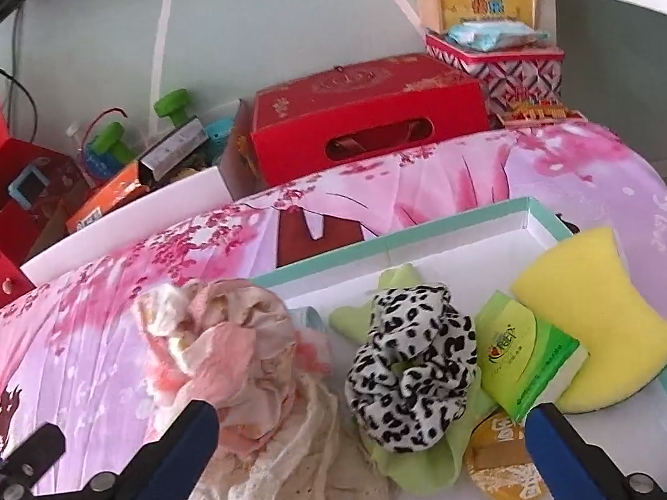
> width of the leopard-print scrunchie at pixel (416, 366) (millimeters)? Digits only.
50
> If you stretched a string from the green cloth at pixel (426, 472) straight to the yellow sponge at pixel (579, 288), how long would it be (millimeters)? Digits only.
125
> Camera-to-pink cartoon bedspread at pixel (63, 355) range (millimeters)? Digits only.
298
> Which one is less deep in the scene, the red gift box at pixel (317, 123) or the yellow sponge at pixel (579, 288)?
yellow sponge
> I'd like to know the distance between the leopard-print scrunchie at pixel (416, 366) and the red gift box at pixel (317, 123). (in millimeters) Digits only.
402
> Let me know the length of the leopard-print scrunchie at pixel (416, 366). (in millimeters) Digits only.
77
